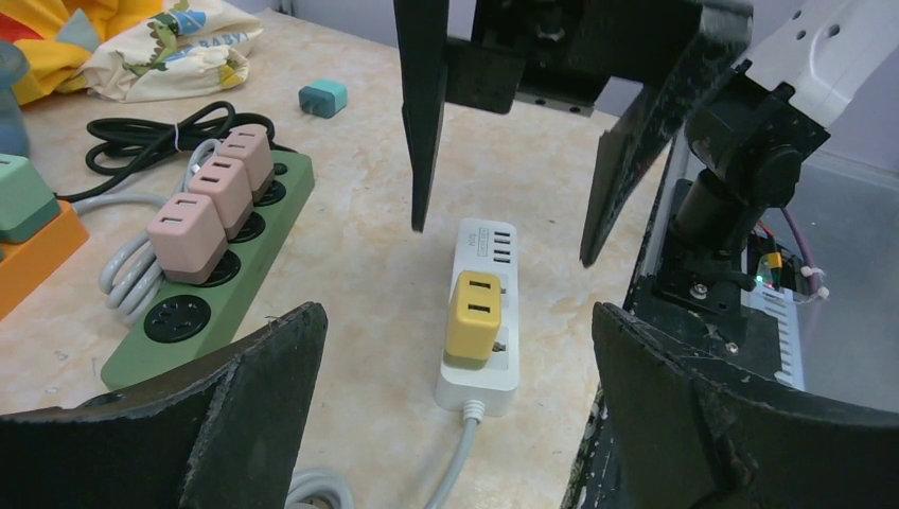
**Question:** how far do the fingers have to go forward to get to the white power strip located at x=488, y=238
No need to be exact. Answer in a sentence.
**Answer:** The axial distance from the jaws to the white power strip located at x=488, y=238 is 0.17 m.

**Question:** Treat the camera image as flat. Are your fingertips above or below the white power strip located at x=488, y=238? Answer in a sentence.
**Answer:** The fingertips appear below the white power strip located at x=488, y=238 in the camera image.

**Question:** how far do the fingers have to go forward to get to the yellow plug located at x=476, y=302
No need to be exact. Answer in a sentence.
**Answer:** The axial distance from the jaws to the yellow plug located at x=476, y=302 is 0.06 m.

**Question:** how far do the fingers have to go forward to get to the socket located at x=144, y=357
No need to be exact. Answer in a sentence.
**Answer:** The axial distance from the jaws to the socket located at x=144, y=357 is 0.04 m.

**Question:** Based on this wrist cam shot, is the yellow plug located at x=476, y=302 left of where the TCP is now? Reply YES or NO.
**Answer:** NO.

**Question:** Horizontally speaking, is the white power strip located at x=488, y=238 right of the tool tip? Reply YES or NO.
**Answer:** YES.

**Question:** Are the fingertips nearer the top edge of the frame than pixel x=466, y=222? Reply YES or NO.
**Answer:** NO.

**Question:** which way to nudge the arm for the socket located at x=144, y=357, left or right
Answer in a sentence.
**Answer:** With the gripper as reference, the socket located at x=144, y=357 sits to the left.

